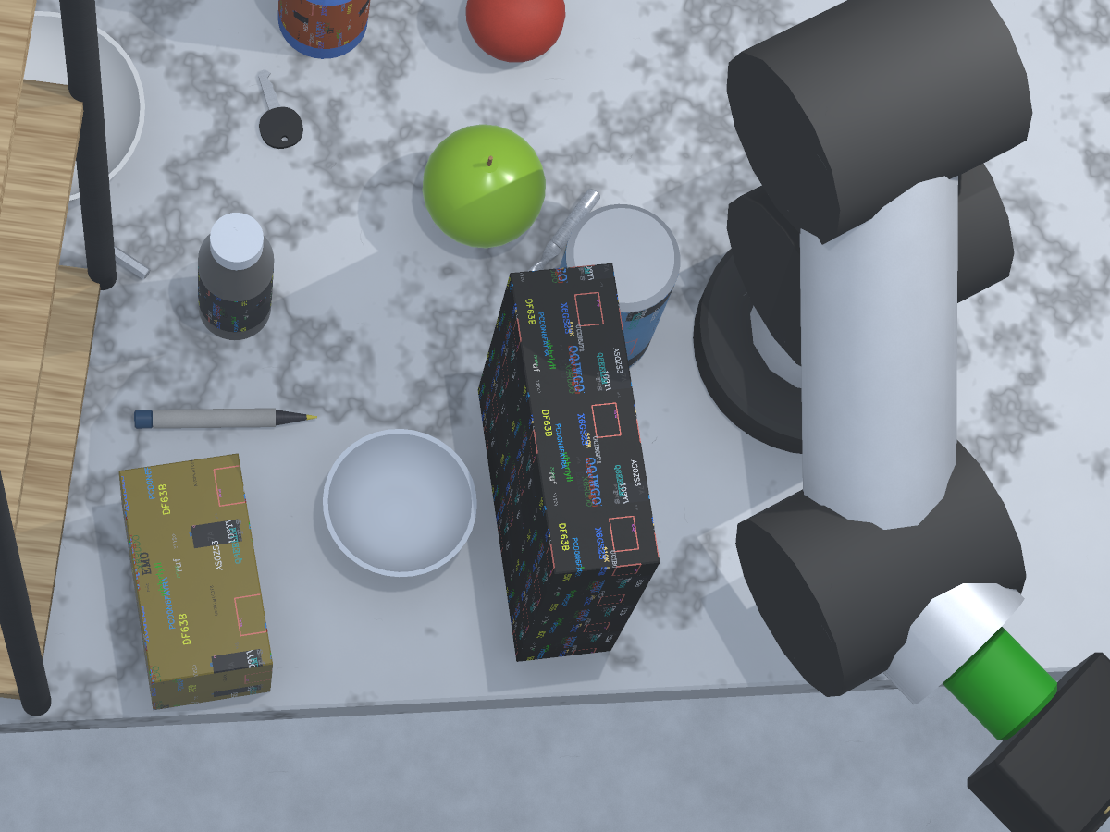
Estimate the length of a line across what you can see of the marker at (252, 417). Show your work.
Real span ~ 10.7 cm
Endpoints: (134, 419), (316, 417)
Span in the image = sqrt((316 - 134)**2 + (419 - 417)**2) = 182 px
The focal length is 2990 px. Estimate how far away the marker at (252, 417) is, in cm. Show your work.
Distance from the camera = focal length * real span / span in the image = 2990 * 10.7 / 182 = 175.8 cm
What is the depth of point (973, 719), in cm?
274.3
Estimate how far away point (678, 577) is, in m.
1.78
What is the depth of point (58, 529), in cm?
173.3
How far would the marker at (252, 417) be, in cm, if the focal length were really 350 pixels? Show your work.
Distance from the camera = focal length * real span / span in the image = 350 * 10.7 / 182 = 20.6 cm
